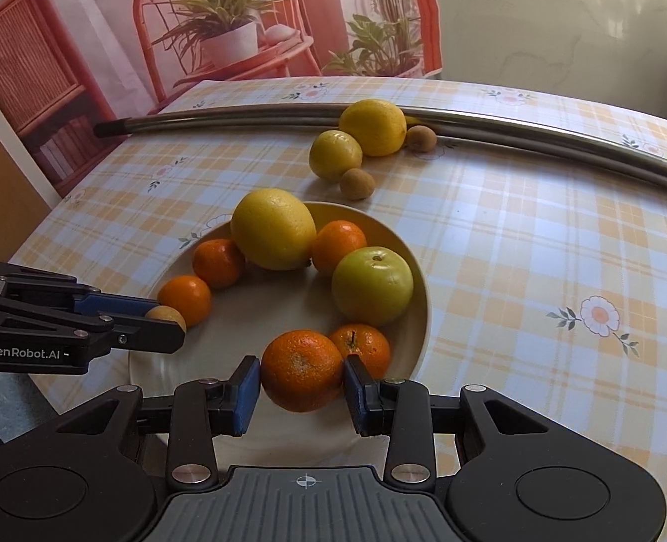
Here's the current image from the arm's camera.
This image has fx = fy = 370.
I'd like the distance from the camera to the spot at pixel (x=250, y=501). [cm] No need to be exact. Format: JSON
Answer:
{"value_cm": 5}
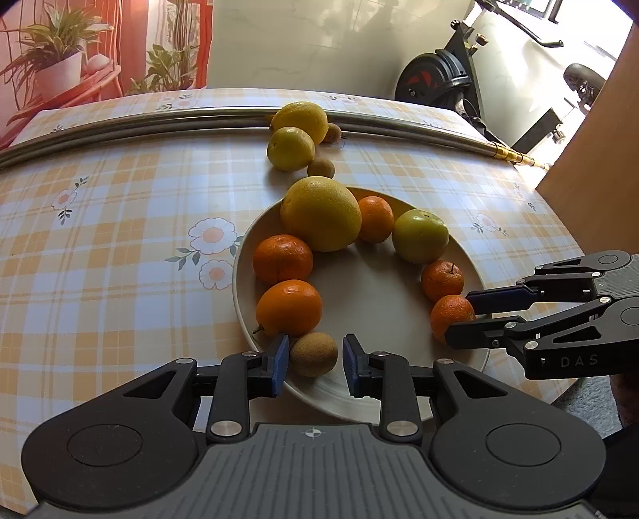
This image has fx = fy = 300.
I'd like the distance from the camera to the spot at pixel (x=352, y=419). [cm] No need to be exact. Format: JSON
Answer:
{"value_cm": 14}
